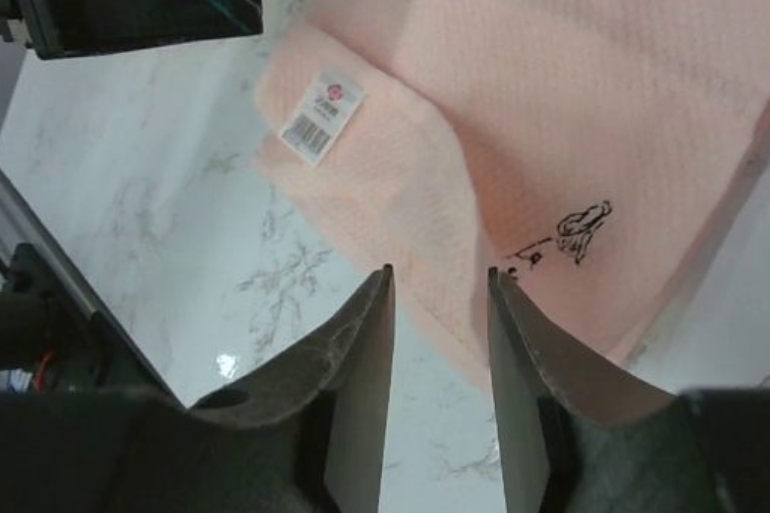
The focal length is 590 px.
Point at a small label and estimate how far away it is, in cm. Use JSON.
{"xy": [334, 97], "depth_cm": 31.6}
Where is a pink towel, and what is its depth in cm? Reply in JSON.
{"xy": [572, 24], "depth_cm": 26.1}
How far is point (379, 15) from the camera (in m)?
0.324
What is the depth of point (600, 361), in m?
0.089
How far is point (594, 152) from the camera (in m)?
0.247
